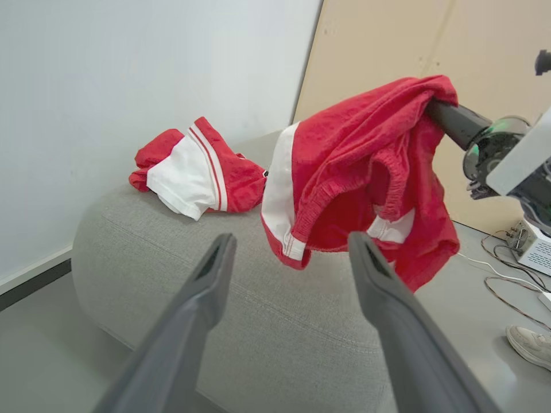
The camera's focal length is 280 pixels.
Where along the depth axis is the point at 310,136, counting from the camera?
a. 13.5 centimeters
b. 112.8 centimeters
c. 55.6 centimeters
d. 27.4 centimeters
d. 27.4 centimeters

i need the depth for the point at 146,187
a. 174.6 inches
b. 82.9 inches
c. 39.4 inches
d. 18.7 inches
d. 18.7 inches

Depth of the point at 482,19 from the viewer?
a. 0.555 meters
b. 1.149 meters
b. 1.149 meters

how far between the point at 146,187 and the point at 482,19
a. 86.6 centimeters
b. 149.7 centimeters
b. 149.7 centimeters

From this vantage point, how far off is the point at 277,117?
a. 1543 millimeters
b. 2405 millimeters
a. 1543 millimeters

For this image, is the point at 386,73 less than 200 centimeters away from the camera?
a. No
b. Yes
b. Yes

